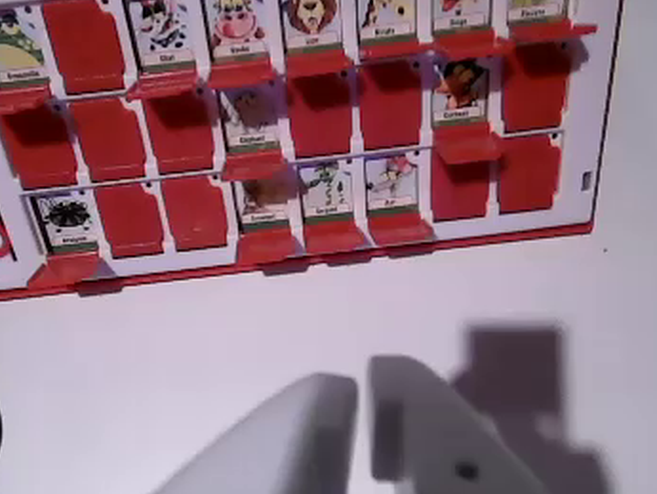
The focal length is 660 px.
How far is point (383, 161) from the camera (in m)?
0.31
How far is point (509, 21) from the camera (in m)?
0.27
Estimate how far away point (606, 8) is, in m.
0.27
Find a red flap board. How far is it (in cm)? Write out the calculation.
Location: (107, 126)
Opposite edges: (99, 97), (120, 179)
Size in the image = √((120 - 99)² + (179 - 97)²) = 85 px
Real size ≈ 3.6 cm
Depth = focal length × real size / size in the image = 660 × 3.6 / 85 = 28.0 cm
